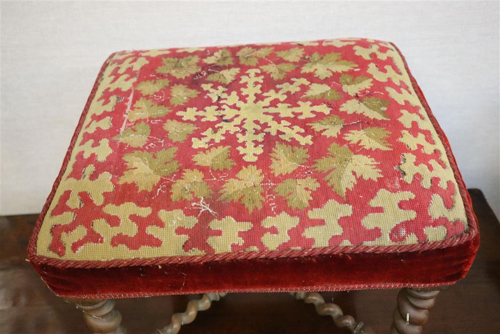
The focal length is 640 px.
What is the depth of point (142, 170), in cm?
71.8
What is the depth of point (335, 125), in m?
0.748
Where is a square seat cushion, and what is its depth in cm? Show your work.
Location: (255, 175)
Edges: (56, 186), (455, 165)
Apparent size = √((455 − 56)² + (186 − 165)²) = 400 px
Real size ≈ 44.0 cm
Distance from the camera = focal length × real size ÷ apparent size = 640 × 44.0 ÷ 400 = 70.4 cm
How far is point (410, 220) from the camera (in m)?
0.668
